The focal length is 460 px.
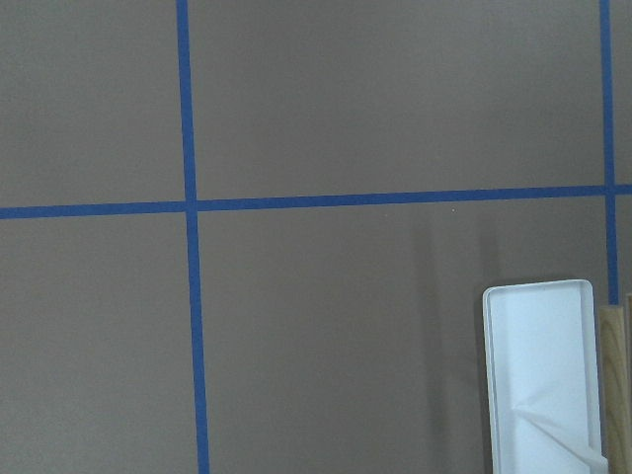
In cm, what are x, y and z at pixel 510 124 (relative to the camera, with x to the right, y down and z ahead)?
(18.4, -10.9, 43.6)

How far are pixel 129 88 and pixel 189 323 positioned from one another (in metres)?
0.218

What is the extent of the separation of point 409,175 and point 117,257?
278mm

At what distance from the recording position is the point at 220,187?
0.418 meters

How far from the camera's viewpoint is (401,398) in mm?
436

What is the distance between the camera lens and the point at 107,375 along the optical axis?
0.415m

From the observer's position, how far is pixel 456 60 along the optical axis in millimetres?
431

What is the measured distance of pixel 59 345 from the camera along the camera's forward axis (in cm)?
41.1

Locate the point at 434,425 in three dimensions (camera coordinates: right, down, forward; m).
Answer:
(0.112, 0.177, 0.439)

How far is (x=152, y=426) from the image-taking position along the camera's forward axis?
1.376ft

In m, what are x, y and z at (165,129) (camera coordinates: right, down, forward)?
(-0.136, -0.099, 0.413)

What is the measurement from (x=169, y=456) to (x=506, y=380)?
324 mm

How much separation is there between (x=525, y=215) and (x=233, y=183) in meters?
0.279

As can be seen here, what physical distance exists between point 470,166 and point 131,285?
33.2cm

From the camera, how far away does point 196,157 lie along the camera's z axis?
1.364 feet

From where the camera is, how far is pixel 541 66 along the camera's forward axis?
43.7 centimetres

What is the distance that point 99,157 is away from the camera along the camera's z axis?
0.409 m

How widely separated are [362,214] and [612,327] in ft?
0.701

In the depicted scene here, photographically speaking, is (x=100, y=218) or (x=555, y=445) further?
(x=555, y=445)

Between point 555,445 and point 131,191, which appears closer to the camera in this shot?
point 131,191

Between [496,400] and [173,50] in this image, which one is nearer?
[173,50]
